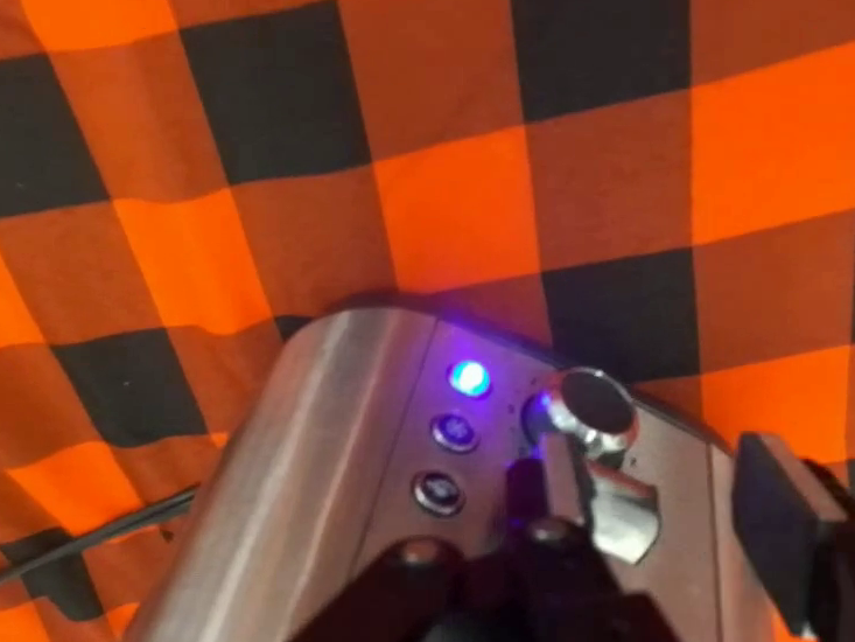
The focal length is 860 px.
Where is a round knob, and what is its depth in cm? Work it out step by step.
Location: (580, 406)
Edge pixels: (538, 395), (639, 429)
Span in the image = sqrt((639 - 538)^2 + (429 - 395)^2) = 107 px
Real span: about 2.5 cm
Depth = focal length * real span / span in the image = 860 * 2.5 / 107 = 20.1 cm
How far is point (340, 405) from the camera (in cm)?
18.9
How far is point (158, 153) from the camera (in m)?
0.232
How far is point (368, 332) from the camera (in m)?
0.210
